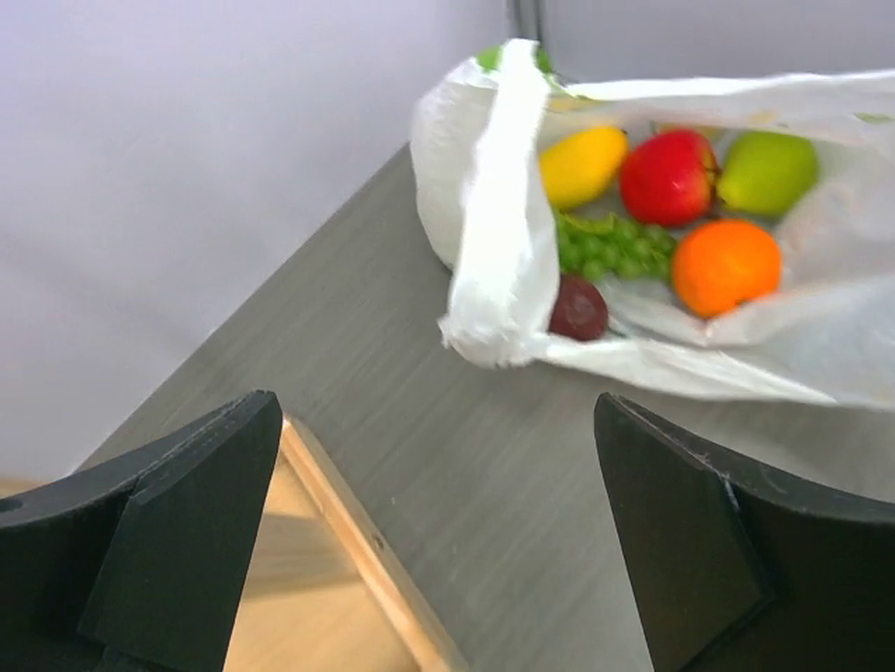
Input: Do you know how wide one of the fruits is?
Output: 74 millimetres, roughly.
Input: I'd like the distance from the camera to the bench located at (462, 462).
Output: About 452 millimetres.
